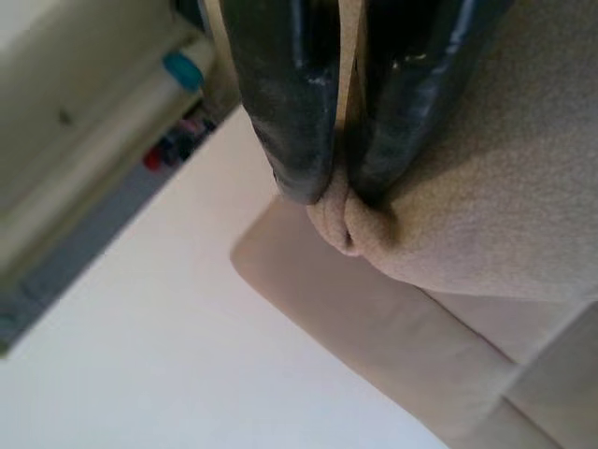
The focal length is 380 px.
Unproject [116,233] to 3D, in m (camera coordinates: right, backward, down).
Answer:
(-0.513, -1.064, 0.038)

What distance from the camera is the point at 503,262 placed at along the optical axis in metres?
0.086

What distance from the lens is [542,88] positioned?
0.073m

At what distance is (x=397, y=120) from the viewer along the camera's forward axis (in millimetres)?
61

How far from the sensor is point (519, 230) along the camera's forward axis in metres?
0.084

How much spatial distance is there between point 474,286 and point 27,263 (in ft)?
4.001

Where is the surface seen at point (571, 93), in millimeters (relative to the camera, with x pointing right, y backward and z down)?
(51, -71, -24)

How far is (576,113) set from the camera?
7.1 centimetres

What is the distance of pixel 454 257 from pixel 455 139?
0.084 feet

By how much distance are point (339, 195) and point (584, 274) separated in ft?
0.184

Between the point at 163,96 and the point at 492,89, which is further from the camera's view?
the point at 163,96

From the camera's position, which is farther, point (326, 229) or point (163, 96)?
point (163, 96)

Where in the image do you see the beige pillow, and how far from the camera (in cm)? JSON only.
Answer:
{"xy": [485, 216], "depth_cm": 7.9}

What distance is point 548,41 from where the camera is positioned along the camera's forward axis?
7.7cm

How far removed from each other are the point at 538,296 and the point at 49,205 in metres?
1.227

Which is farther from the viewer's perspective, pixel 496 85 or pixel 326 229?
pixel 326 229

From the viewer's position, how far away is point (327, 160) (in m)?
0.074

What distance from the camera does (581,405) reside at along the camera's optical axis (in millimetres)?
905
